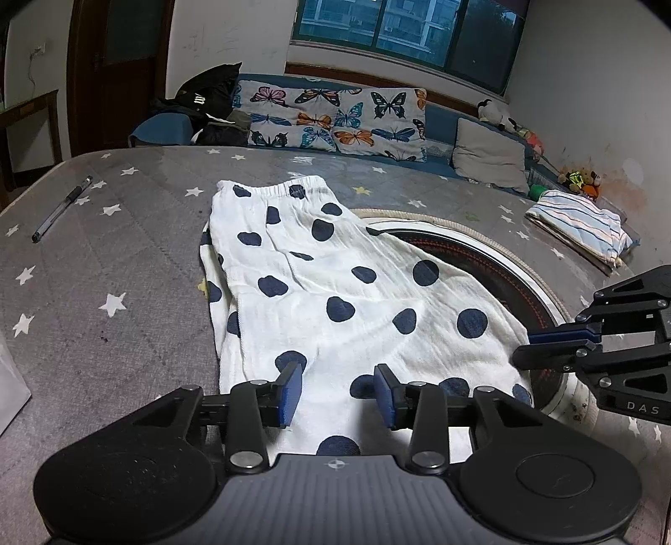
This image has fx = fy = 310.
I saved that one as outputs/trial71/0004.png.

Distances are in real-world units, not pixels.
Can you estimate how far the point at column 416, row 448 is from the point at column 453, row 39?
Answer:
3.24 meters
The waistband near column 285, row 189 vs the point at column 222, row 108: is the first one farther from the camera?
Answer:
no
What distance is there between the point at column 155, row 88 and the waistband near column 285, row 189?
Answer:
2.06 meters
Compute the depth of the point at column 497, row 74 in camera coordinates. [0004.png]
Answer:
2.22 meters
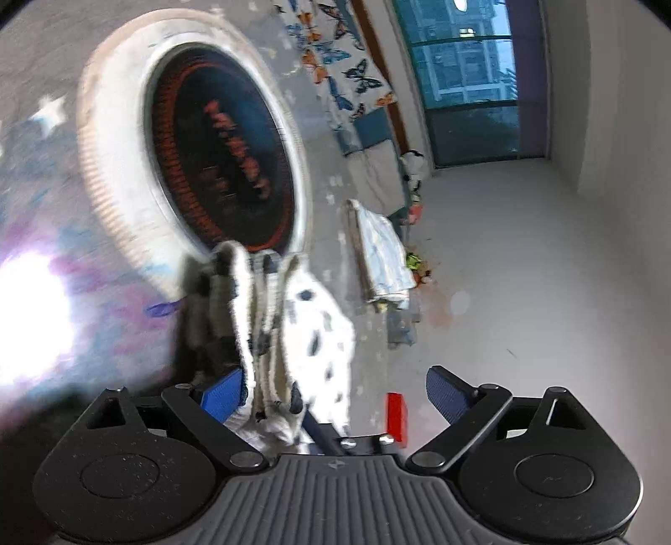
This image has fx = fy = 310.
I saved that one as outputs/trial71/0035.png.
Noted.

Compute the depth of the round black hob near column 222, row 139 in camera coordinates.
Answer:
0.23 meters
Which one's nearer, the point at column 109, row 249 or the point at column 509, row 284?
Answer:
the point at column 109, row 249
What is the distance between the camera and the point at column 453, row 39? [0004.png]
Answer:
2.00 meters
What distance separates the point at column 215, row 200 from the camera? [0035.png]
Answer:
0.22 meters
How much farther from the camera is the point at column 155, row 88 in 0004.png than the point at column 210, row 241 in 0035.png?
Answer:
1.25 meters
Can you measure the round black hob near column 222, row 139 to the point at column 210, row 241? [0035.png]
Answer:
0.10 meters
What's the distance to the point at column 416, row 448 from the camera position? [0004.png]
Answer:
0.07 meters
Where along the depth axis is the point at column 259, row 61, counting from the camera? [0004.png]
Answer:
1.51 meters
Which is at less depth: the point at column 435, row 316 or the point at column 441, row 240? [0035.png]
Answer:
the point at column 435, row 316
